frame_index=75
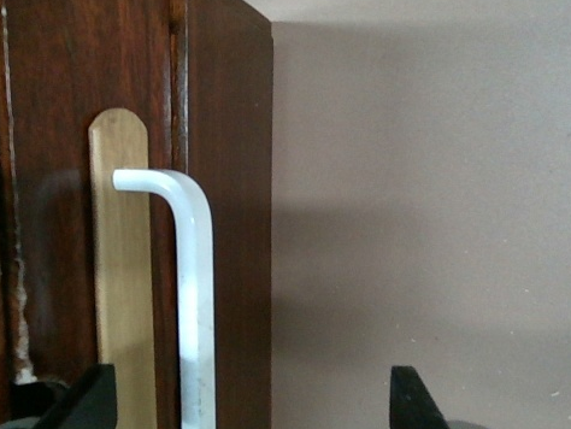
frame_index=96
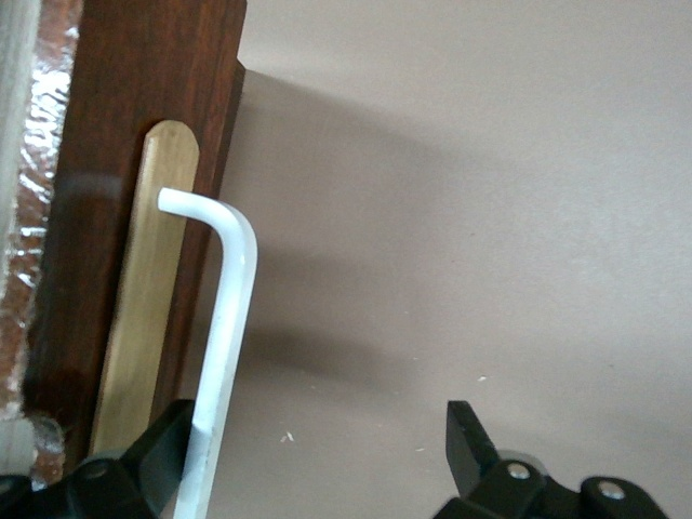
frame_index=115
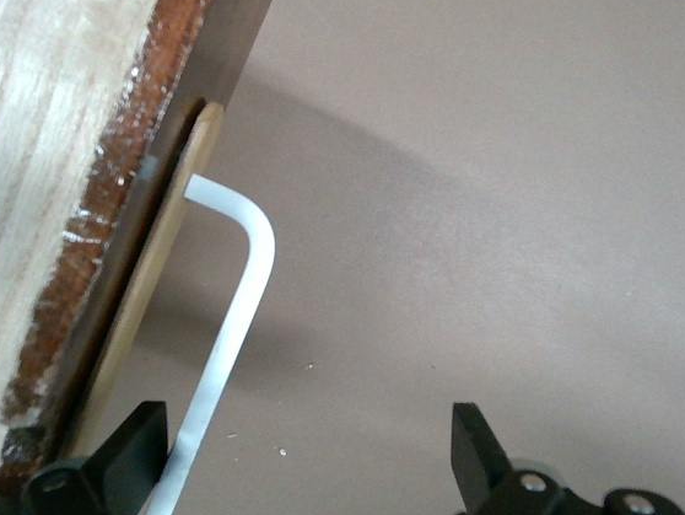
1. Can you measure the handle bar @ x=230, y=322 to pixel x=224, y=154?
About 6.4 in.
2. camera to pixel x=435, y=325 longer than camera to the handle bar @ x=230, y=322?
Yes.
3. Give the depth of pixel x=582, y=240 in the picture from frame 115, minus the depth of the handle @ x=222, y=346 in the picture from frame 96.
6.6 in.
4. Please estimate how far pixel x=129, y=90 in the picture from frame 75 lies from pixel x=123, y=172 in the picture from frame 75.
About 1.3 in.
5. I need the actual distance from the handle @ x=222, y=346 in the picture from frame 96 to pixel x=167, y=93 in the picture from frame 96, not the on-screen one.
About 3.3 in.
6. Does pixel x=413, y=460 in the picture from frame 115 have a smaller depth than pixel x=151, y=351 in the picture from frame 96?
No.
